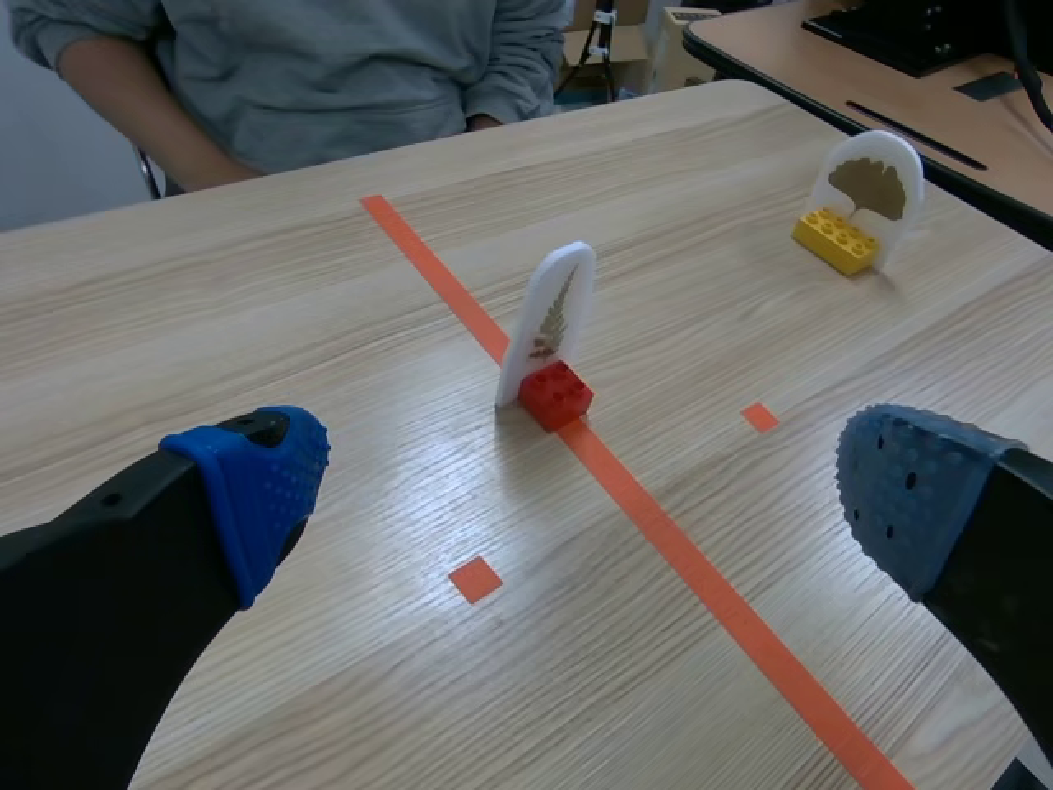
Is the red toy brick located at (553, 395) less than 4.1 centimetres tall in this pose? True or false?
true
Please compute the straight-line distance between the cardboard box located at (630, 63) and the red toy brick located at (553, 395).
around 195.4 centimetres
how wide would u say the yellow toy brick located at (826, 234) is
around 3.8 centimetres
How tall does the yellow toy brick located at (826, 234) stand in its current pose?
around 2.3 centimetres
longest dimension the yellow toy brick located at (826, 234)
around 6.6 centimetres
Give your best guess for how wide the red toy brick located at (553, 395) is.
around 3.6 centimetres
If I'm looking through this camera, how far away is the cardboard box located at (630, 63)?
around 199.1 centimetres
